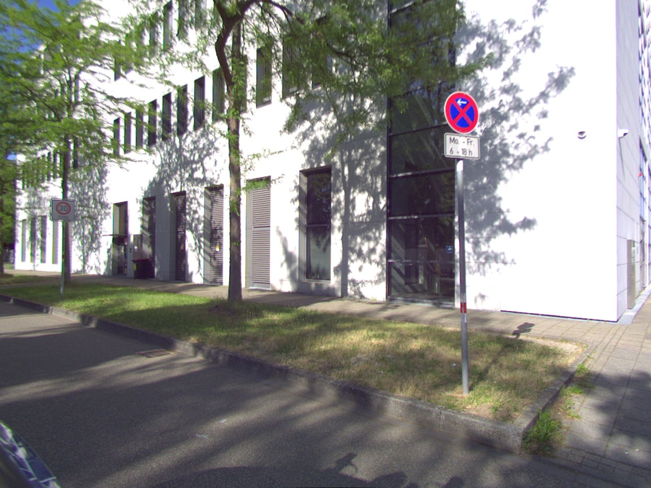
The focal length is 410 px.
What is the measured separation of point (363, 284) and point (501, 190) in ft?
15.6

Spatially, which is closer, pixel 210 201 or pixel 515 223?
pixel 515 223

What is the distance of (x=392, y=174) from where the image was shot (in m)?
11.7

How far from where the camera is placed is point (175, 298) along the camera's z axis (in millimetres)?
12540

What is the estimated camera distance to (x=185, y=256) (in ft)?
62.4

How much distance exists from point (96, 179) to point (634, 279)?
28.3m

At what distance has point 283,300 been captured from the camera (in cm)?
1207

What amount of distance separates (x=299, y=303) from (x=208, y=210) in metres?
9.03

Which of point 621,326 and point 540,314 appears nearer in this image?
point 621,326

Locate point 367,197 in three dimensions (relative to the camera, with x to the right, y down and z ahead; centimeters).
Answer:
(127, -136, 1219)

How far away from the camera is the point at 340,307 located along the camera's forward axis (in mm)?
10504

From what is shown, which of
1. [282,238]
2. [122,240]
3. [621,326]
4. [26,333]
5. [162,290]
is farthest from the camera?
[122,240]

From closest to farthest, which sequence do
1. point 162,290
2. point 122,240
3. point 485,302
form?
point 485,302 < point 162,290 < point 122,240

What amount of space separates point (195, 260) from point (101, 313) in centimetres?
917

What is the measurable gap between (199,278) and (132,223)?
7.45 metres

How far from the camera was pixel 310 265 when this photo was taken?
1450cm

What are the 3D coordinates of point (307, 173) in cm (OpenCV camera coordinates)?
(-63, -245, 1440)

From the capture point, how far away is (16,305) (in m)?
13.1

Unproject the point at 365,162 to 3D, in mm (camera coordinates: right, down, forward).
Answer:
(1213, -2414, 12321)

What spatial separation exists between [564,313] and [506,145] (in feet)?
12.9

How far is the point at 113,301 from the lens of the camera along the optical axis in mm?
11757

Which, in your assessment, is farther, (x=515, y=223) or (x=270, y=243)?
(x=270, y=243)

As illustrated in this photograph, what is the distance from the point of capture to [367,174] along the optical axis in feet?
40.0
